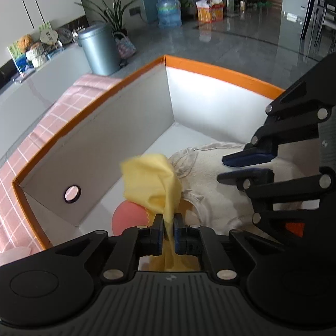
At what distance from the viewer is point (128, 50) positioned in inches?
54.54

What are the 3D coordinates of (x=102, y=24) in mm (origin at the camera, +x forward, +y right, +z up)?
(1025, -470, 1022)

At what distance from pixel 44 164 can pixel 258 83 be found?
0.223 m

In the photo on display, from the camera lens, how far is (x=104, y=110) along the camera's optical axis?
0.193 metres

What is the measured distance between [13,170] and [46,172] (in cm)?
20.5

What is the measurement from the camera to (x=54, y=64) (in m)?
1.061

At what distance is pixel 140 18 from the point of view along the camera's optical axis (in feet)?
5.525

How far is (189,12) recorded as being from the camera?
187.0 cm

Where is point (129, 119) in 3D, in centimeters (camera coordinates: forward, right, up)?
(22.6, -4.7, 5.8)

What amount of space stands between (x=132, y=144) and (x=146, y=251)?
178 mm

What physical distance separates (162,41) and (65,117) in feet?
5.494

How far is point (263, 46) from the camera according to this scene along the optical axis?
1.369 metres

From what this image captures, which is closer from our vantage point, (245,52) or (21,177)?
(21,177)

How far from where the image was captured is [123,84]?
196 millimetres

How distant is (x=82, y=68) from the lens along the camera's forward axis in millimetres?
1265

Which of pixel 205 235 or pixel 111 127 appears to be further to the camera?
pixel 111 127

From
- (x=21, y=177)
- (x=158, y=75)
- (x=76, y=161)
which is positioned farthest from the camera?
(x=158, y=75)
